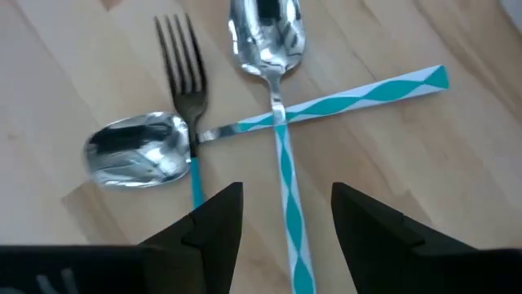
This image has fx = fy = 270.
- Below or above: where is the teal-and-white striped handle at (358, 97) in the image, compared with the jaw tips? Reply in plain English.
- The teal-and-white striped handle at (358, 97) appears above the jaw tips in the image.
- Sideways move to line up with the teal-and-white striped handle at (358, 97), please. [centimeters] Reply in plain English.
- Looks like 4 centimetres right.
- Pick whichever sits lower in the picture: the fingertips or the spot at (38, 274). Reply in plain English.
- The spot at (38, 274) is lower in the picture.
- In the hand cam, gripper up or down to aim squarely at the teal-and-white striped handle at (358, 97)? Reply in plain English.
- Shift up, then it points at the teal-and-white striped handle at (358, 97).
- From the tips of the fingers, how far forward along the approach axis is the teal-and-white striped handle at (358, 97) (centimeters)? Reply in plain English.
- The teal-and-white striped handle at (358, 97): 4 centimetres.
